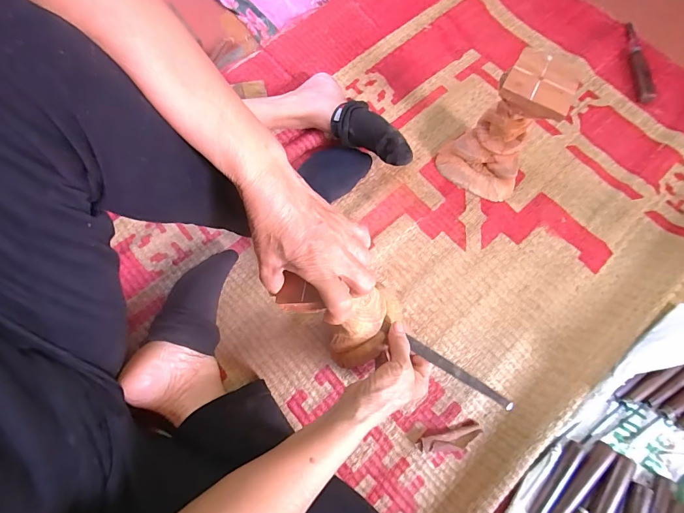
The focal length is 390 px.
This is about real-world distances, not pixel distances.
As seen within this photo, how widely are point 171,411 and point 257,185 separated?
29.3cm

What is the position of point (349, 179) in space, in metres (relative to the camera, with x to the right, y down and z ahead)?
(0.011, -0.114, 0.577)

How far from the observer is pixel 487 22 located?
0.68 metres

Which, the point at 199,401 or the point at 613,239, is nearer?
the point at 199,401

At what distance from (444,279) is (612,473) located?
0.979 ft

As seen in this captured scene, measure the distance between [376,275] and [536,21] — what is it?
1.815 feet

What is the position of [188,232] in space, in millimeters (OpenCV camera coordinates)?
(-219, -35, 554)

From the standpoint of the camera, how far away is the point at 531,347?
0.52 metres

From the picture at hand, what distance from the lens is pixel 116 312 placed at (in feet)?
1.23

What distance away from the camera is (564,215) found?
581 millimetres

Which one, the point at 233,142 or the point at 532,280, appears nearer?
the point at 233,142

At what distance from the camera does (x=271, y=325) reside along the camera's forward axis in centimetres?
51.8

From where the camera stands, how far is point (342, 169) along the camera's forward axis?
575mm

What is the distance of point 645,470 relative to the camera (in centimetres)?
46.3

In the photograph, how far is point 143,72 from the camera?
24.9 cm

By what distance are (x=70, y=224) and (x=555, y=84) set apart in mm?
504

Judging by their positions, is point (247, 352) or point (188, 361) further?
point (247, 352)

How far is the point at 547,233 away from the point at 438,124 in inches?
9.37

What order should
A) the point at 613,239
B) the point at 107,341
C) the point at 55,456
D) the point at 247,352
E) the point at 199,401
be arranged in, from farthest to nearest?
the point at 613,239, the point at 247,352, the point at 199,401, the point at 107,341, the point at 55,456

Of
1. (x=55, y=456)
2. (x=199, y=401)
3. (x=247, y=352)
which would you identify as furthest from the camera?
(x=247, y=352)

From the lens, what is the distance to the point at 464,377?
1.429 ft

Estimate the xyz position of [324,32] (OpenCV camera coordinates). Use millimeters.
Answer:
(-31, -387, 667)

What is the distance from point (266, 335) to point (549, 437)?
0.37 meters
